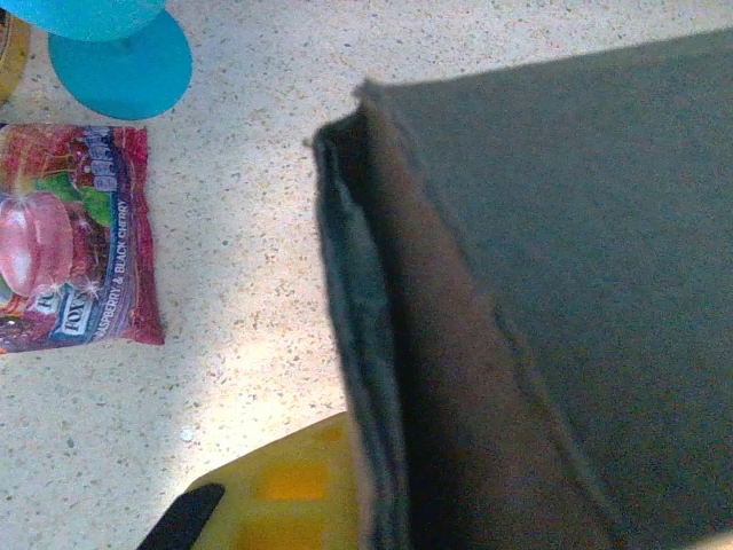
Q: Tell me the distance between the surface at (280, 149) and the surface at (120, 399). Report lengths in cm.
A: 18.4 cm.
Q: What's the as-the-crow-flies distance from the surface at (198, 497) to the surface at (226, 397) in cm?
A: 24.3 cm.
Q: What distance separates the surface at (125, 83) from the camera in cm?
A: 25.9 cm.
Q: the surface at (120, 399) or the surface at (108, 191) nearer to camera
A: The surface at (108, 191).
Q: the camera and the surface at (198, 497) more than 3 cm apart? (yes/no)
A: Yes.
Q: Could you estimate how far the surface at (648, 18) is from the camera in cm?
A: 39.3 cm.
